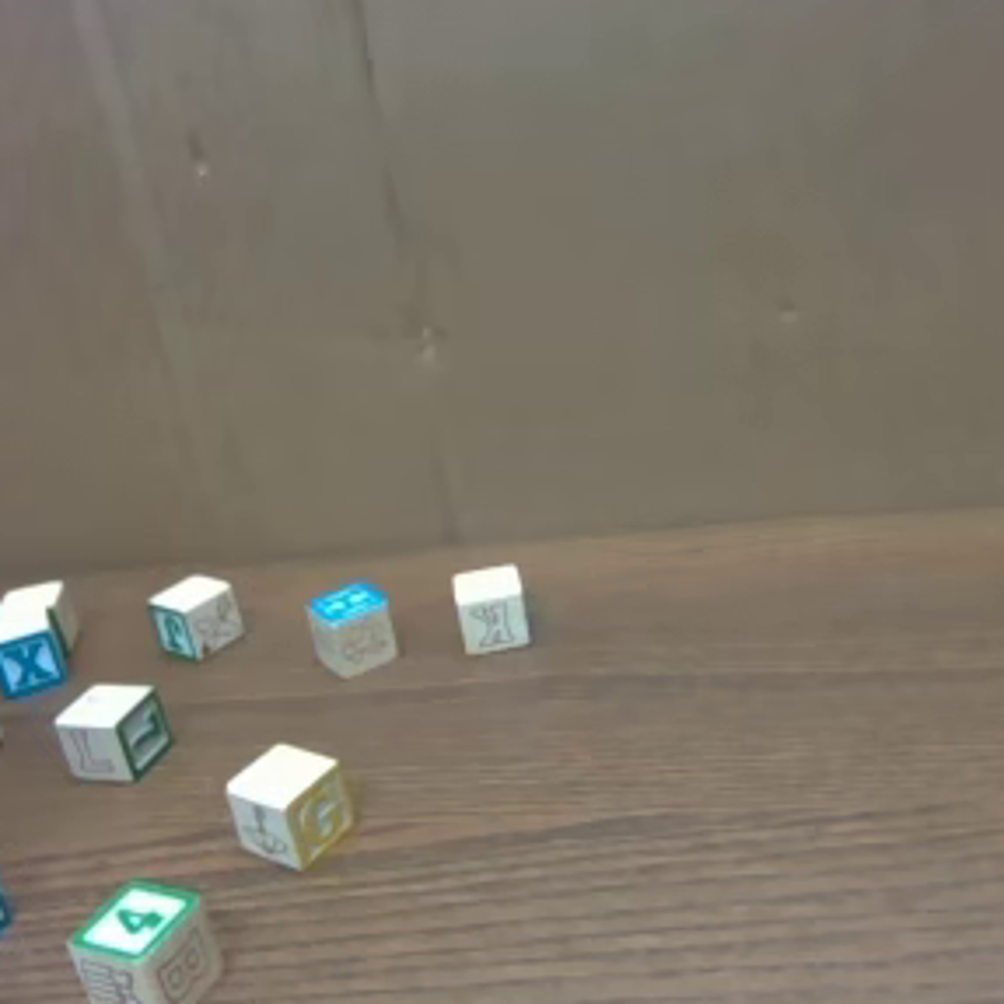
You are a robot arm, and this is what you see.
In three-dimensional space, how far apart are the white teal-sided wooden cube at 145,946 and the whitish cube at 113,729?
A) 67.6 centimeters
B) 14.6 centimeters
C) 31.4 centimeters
B
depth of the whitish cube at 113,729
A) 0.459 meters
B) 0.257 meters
A
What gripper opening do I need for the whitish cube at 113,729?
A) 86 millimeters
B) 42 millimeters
B
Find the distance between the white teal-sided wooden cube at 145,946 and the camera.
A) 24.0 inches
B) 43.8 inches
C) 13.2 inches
C
